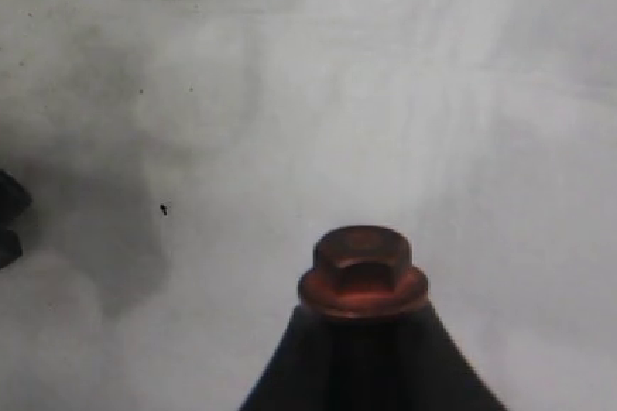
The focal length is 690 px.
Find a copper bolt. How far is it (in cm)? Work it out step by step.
Position in the image: (362, 278)
Opposite edges: (307, 273), (422, 273)
Size in pixels = 422 − 307 = 115 px
Physical size ≈ 1.8 cm
Depth = focal length × physical size / size in pixels = 690 × 1.8 / 115 = 10.8 cm
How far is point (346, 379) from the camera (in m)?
0.100
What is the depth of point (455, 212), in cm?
25.2
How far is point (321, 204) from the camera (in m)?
0.252
